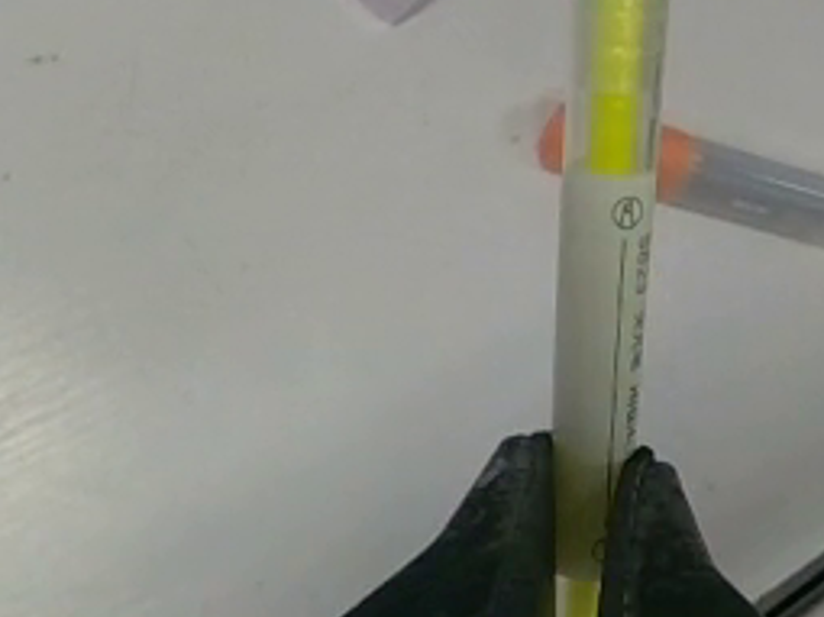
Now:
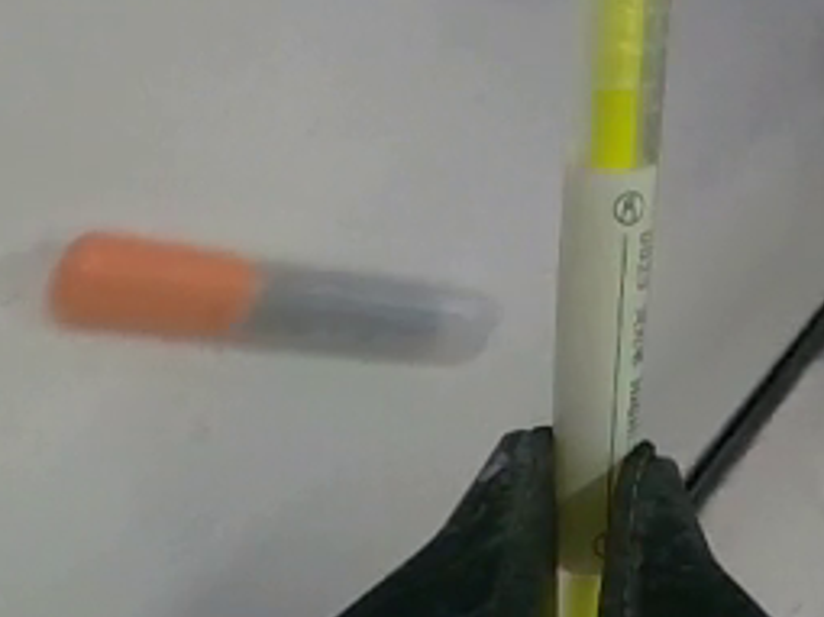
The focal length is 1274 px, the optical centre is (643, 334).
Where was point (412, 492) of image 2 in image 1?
[793, 352]
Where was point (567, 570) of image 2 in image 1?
on the gripper
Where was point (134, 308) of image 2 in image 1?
hidden
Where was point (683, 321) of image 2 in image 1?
out of view
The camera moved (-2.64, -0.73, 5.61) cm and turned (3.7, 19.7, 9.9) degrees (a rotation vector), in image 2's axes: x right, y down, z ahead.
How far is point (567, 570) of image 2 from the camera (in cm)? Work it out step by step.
Same point in image 1: it moves with the camera, so can't triangulate
Depth by eye: about 12.7 cm
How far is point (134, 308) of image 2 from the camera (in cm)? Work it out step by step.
Same point in image 1: hidden, so can't triangulate
Depth by eye: about 30.3 cm
